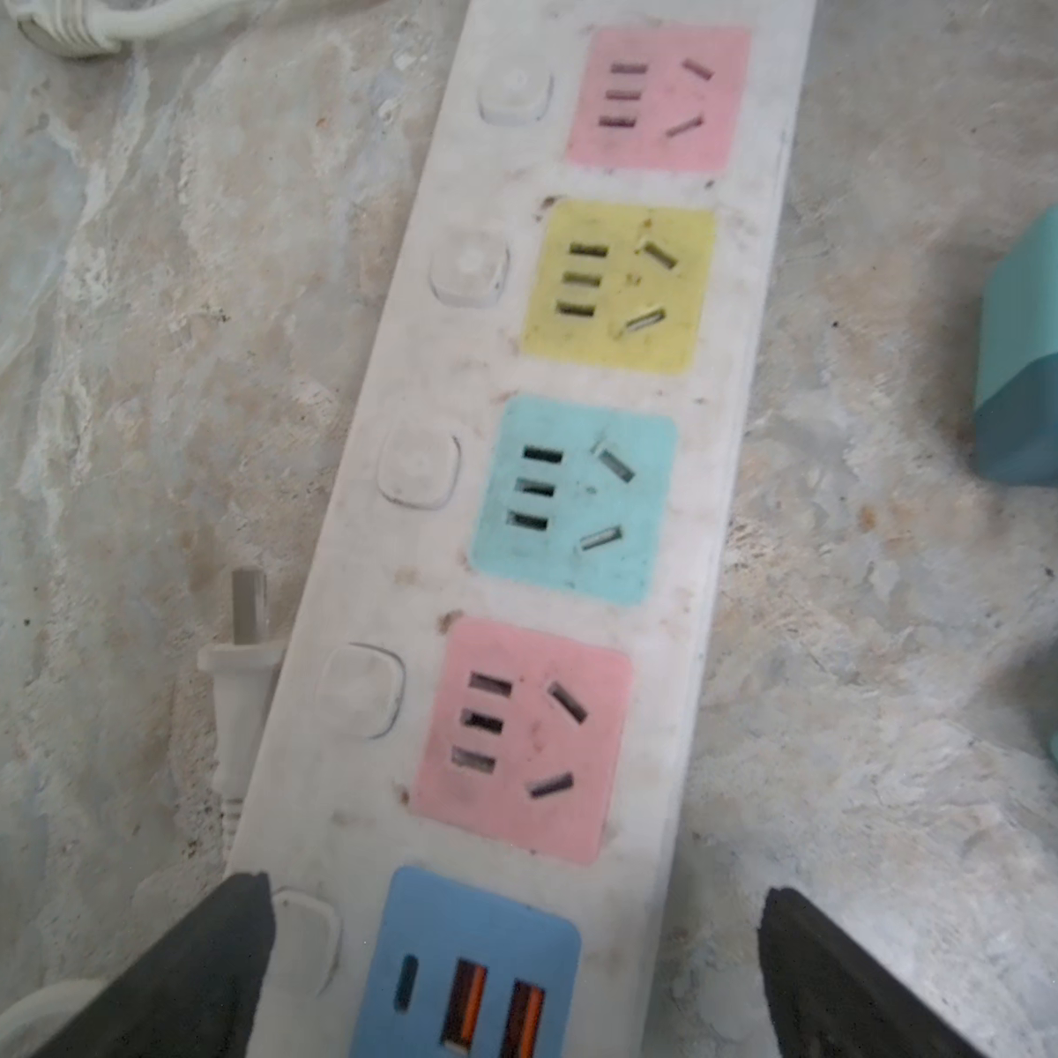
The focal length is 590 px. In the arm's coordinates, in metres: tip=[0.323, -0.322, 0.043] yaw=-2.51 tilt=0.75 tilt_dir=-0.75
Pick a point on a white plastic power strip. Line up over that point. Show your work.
White plastic power strip: at (331, 828)
Spot straight below the gripper: (531, 875)
Error right in the image ≈ -0.039 m
Error up in the image ≈ 0.006 m
Image right, in the arm's axes = (cos(yaw), sin(yaw)) = (cos(-2.51), sin(-2.51)) = (-0.807, -0.590)
Image up, in the arm's axes = (-sin(yaw), cos(yaw)) = (0.590, -0.807)
Move = error right × image right + error up × image up = -0.039 × (-0.807, -0.590) + 0.006 × (0.590, -0.807) = (0.035, 0.018) m
Goal = tip + move = (0.323, -0.322) + (0.035, 0.018) = (0.358, -0.304) m
Distance to move = √(0.035² + 0.018²) = 0.039 m
Lined up before moving (within 0.02 m)? 0.039 ≥ 0.02, so no
